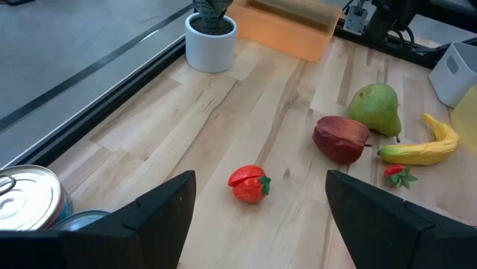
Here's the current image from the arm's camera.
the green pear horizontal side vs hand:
Right.
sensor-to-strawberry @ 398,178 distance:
13.3 in.
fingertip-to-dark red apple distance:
10.3 in.
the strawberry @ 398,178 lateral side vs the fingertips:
Right.
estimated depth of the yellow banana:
14.6 in.
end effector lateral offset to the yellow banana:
Right: 11.0 in.
